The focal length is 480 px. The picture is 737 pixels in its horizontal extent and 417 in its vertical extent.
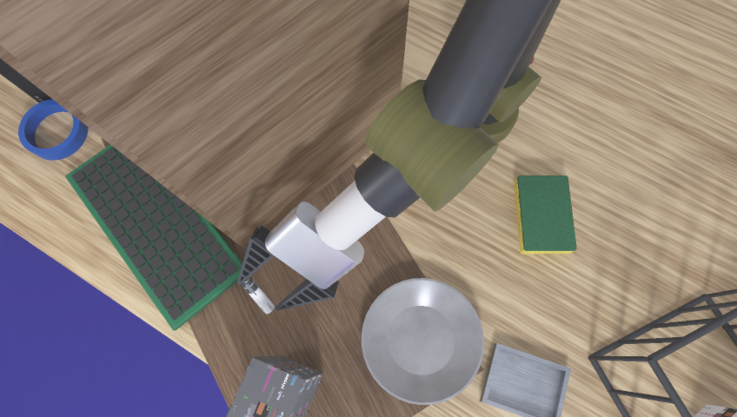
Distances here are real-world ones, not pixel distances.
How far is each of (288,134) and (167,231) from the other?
30.1 centimetres

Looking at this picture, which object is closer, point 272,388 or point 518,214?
point 272,388

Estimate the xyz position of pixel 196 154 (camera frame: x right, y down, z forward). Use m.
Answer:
(-0.156, -0.049, 0.439)

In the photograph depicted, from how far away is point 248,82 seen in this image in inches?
16.17

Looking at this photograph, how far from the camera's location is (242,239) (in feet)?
2.220

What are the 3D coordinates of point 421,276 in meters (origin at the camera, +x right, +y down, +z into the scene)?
(0.078, 0.099, 0.703)

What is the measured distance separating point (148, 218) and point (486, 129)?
1.712ft

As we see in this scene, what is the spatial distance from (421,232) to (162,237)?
0.381m

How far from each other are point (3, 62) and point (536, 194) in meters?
0.790

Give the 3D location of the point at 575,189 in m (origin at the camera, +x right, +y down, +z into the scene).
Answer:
(0.316, -0.029, 0.739)

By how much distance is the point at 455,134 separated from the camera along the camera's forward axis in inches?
15.28

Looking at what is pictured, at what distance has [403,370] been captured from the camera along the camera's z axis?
2.174 ft

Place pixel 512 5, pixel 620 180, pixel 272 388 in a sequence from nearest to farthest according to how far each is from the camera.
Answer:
1. pixel 512 5
2. pixel 272 388
3. pixel 620 180

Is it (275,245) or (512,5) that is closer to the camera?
(512,5)

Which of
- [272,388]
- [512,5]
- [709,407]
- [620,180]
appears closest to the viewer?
[512,5]

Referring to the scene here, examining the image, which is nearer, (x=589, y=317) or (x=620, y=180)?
(x=589, y=317)

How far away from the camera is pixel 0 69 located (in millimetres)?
698

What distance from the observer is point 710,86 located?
30.94 inches

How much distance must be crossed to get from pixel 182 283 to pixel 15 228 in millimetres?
287

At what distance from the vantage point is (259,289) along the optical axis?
0.575 meters

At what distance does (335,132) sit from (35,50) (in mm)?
382

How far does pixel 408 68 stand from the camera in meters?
0.805

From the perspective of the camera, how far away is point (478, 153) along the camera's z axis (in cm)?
38.3
